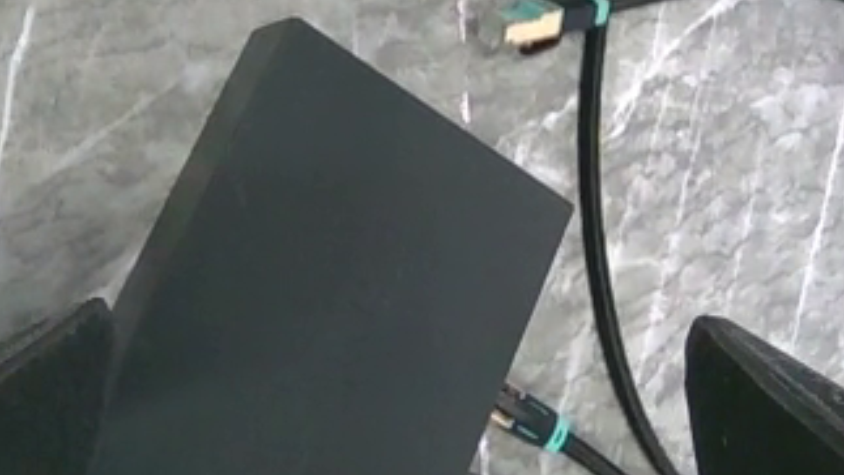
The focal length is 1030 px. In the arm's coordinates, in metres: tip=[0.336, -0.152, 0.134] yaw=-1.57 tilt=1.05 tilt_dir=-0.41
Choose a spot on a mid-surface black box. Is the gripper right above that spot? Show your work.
Mid-surface black box: at (330, 296)
Going straight down, the gripper lands at: (170, 305)
Gap right in the picture ≈ 0.040 m
Gap up in the picture ≈ 0.002 m
Picture right, in the arm's axes = (cos(yaw), sin(yaw)) = (cos(-1.57), sin(-1.57)) = (0.001, -1.000)
Picture up, in the arm's axes = (-sin(yaw), cos(yaw)) = (1.000, 0.001)
Move = gap right × picture right + gap up × picture up = 0.040 × (0.001, -1.000) + 0.002 × (1.000, 0.001) = (0.002, -0.040) m
New position = tip + move = (0.336, -0.152) + (0.002, -0.040) = (0.338, -0.192) m
Length of the move = √(0.002² + (-0.040)²) = 0.040 m
Lined up (within 0.02 m)? 0.040 ≥ 0.02, so no
